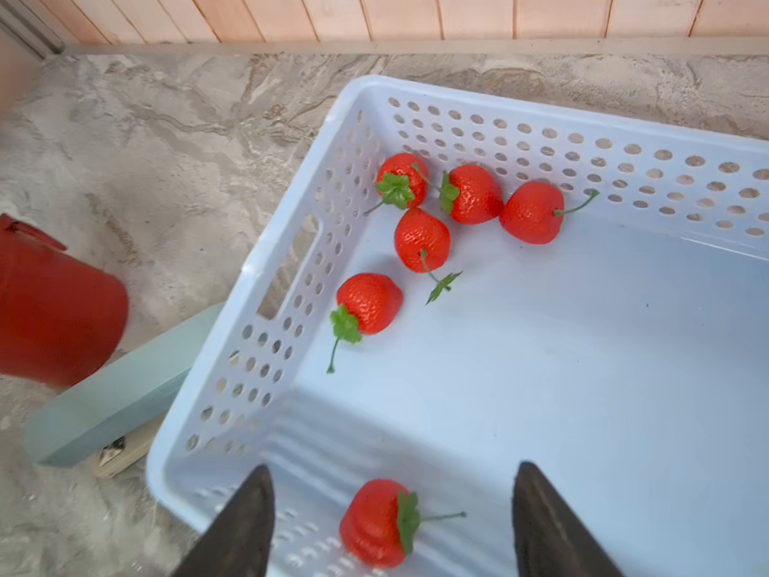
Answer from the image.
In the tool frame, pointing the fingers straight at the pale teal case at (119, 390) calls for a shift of 176 mm to the left and 110 mm down.
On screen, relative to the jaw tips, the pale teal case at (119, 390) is higher.
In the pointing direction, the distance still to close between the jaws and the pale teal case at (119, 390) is 140 mm.
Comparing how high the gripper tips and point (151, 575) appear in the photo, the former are higher.
